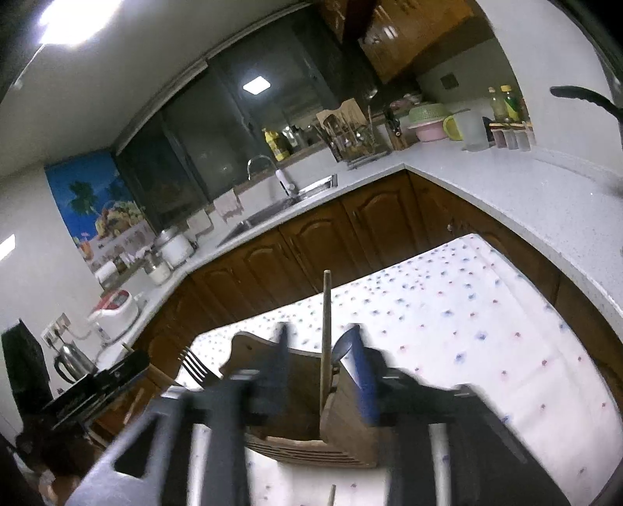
The photo places the spot at pixel [514, 271] at a depth of 11.4 inches.
Along the camera's viewing axis, the spot at pixel [322, 401] is 6.1 inches out.
Along the camera's viewing axis, the spot at pixel [152, 361] is 36.9 inches out.
Of the spot at pixel [189, 324] and the spot at pixel [119, 226], nearest the camera position is the spot at pixel [189, 324].
Weighing the spot at pixel [407, 330] against the spot at pixel [483, 96] for camera distance, the nearer is the spot at pixel [407, 330].
The spot at pixel [119, 226] lies at a distance from the spot at pixel [322, 401] of about 90.5 inches.
The direct distance between the spot at pixel [483, 96] and the spot at pixel [407, 330] works out to 47.3 inches.
